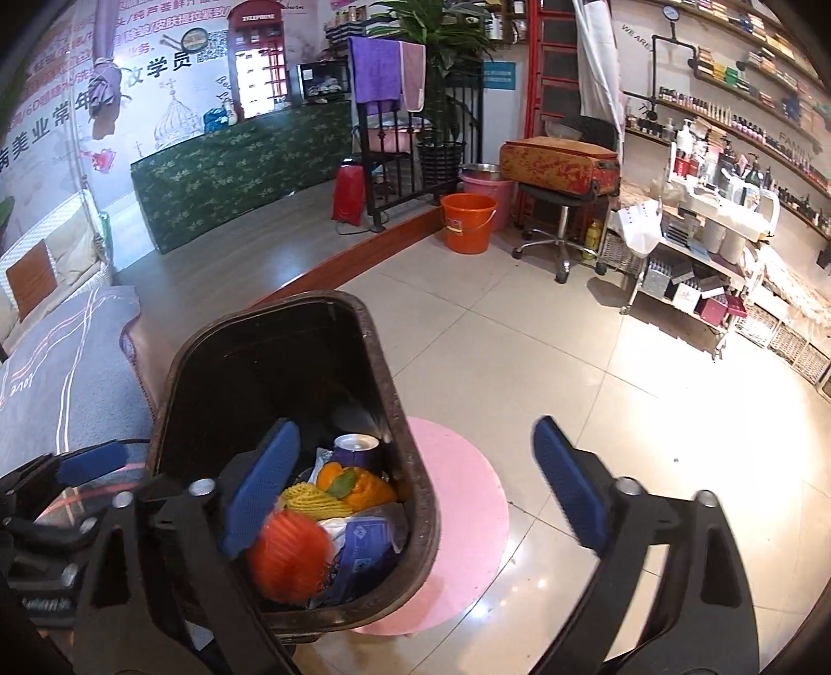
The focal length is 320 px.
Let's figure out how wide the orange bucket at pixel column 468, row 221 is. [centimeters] 24.0 cm
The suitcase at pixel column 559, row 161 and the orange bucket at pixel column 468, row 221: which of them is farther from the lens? The orange bucket
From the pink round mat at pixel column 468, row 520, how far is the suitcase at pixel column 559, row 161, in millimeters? 1275 mm
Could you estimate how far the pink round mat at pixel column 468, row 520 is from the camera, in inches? 15.3 in
